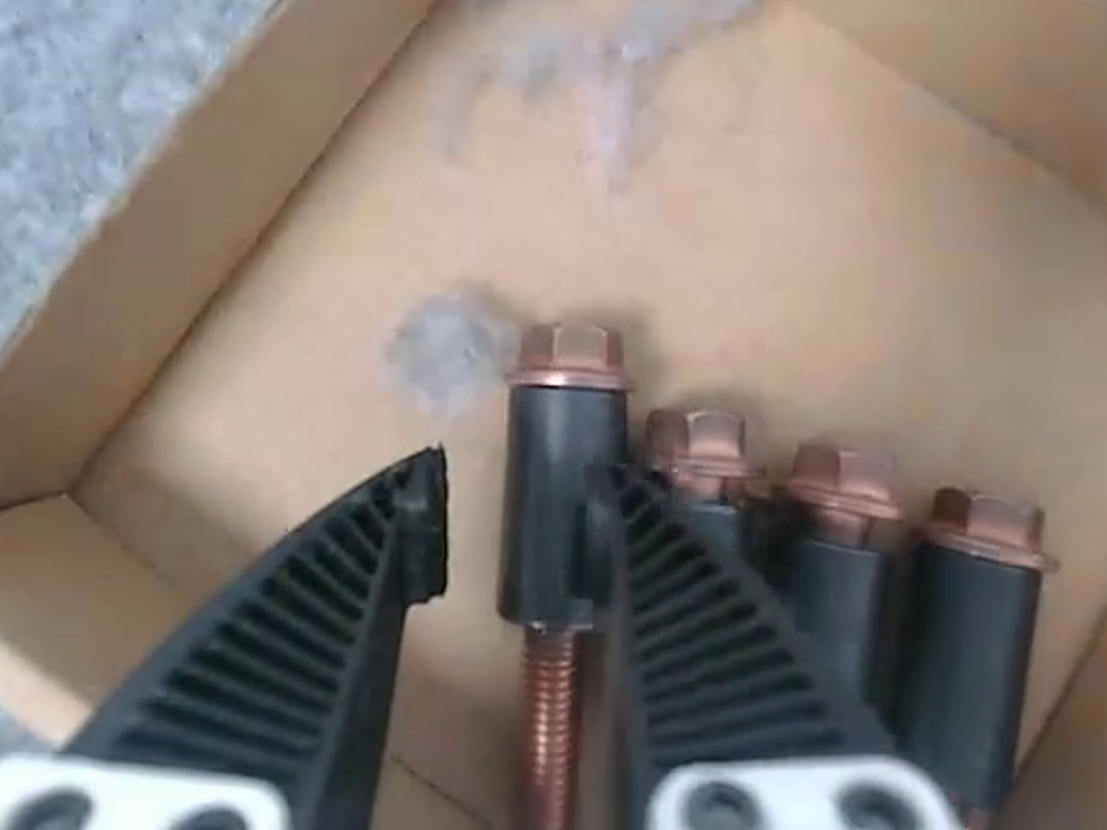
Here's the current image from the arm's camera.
In the image, is the box at (909, 223) up or down from the bolt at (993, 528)?
up
With the wrist camera held in place, toward which side should the box at (909, 223) be moved to centre it horizontally in the image?
left
Is the bolt skinnier than 3 centimeters?
Yes
